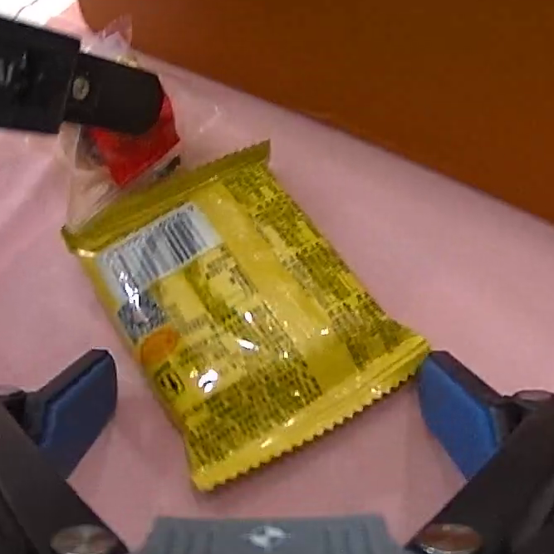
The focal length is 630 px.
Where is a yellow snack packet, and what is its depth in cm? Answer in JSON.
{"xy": [257, 339], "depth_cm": 13.9}
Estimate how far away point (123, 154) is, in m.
0.170
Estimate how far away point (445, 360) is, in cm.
12.7
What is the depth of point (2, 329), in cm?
16.8
